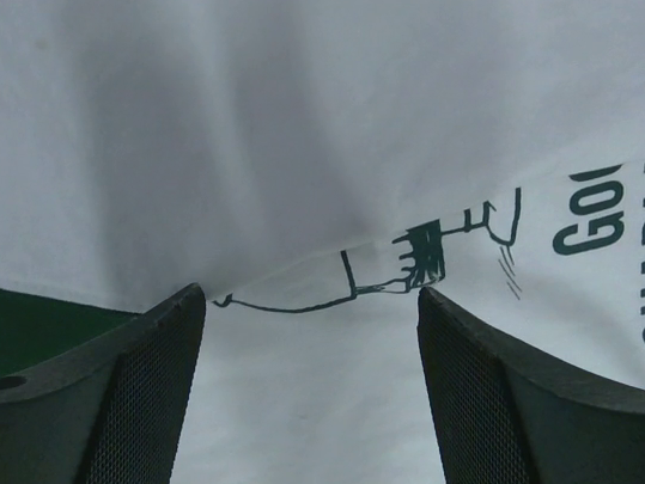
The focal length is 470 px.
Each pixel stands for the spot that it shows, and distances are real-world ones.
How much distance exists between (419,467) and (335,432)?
4.9cm

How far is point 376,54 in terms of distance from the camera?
0.494 ft

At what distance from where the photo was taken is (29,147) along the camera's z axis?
0.475 feet

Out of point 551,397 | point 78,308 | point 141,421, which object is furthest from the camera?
point 78,308

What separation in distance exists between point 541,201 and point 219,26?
0.131 metres

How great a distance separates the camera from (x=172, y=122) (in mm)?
149

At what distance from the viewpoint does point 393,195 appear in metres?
0.168

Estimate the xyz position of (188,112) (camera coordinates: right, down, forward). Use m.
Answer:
(-0.043, -0.042, 0.149)

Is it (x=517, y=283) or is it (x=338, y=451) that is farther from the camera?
(x=338, y=451)

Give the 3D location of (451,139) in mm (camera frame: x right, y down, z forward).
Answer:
(45, -36, 164)

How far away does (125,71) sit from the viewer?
141 mm

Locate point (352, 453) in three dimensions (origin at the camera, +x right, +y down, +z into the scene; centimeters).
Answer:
(1.3, 9.6, 21.2)

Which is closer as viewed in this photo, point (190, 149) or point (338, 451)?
point (190, 149)

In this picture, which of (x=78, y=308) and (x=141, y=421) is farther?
(x=78, y=308)

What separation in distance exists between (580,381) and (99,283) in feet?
0.486

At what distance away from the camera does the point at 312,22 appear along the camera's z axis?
0.473 ft

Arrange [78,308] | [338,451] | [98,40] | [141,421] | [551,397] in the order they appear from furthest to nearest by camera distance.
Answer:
1. [338,451]
2. [78,308]
3. [98,40]
4. [141,421]
5. [551,397]

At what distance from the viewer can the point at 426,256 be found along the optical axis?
179 mm

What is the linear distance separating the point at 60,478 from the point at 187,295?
70 millimetres

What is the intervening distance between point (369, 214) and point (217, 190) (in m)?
0.054

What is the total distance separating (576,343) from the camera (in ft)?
0.675

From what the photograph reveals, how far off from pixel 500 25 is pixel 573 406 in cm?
13.2

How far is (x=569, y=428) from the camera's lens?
64 mm
